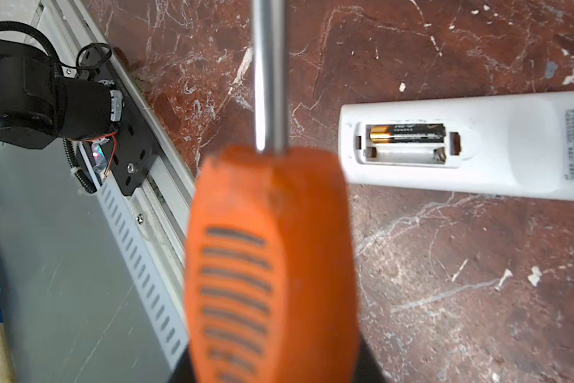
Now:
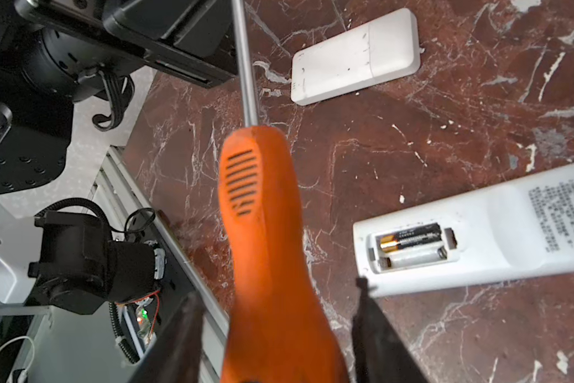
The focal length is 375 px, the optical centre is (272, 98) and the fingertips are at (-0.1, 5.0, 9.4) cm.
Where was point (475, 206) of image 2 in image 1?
[495, 114]
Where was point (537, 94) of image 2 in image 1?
out of view
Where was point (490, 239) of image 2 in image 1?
[502, 153]
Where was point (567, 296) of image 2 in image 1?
[563, 220]
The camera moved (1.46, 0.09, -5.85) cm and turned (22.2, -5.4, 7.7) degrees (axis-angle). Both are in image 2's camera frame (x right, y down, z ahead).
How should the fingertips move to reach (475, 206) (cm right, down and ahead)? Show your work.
Match in image 1: (495, 114)
Lens distortion: small
With the camera's turn undone = (495, 114) rotated by (-22.2, 5.4, -7.7) degrees = (579, 237)
Shift in x = 579 - 475 = 104 px
Pixels from centre = 579 - 272 = 307 px
Depth = (focal length * move right - pixels from centre * move ahead) / shift = (375 * 1.46 - 307 * (-5.85)) / 104 = (547.5 - (-1795.95)) / 104 = 2343.45 / 104 = 22.5 cm
Right of the camera: about 12.2 cm
Down from the camera: about 6.1 cm
From the fingertips = (right, down, depth) - fingertips = (12.2, 6.1, 22.5) - (-0.1, 5.0, 9.4) = (12.3, 1.1, 13.1) cm
Between the fingers? no
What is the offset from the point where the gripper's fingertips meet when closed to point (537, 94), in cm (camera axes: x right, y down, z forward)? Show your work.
Match in image 1: out of view, so can't triangulate
Estimated depth: about 24.0 cm
Right of the camera = (x - centre x) * depth / focal length = (537 - 272) * 24.0 / 375 = 17.0 cm
Down from the camera = (y - centre y) * depth / focal length = (94 - 98) * 24.0 / 375 = -0.3 cm
From the fingertips = (right, down, depth) - fingertips = (17.0, -0.3, 24.0) - (-0.1, 5.0, 9.4) = (17.1, -5.3, 14.6) cm
Between the fingers? no
